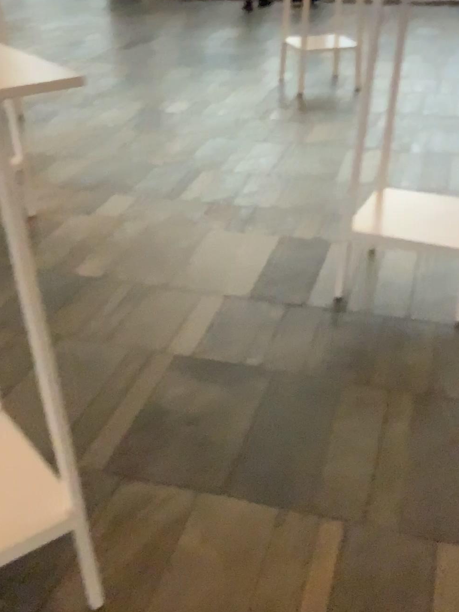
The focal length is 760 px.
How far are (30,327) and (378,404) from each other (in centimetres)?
133

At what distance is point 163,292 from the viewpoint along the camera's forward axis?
3.02m

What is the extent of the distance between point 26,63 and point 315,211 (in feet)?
8.26

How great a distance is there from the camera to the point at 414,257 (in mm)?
3257

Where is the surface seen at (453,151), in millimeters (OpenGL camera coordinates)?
(1280, 886, -4345)

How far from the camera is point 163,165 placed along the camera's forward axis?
4.31 meters

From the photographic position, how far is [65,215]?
12.1 feet

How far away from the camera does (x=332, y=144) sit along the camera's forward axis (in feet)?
15.1

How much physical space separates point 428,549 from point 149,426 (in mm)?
873

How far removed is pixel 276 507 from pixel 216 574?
268 mm

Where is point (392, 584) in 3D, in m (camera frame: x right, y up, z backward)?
(0.38, -0.65, -1.78)

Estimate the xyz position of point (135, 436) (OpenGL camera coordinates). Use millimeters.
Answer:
(-277, -387, -2251)

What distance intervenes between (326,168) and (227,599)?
291 cm

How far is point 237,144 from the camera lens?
463 cm

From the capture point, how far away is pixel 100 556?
6.11 ft

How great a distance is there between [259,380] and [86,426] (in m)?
0.58

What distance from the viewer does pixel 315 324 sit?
280 cm

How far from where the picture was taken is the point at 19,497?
5.39ft
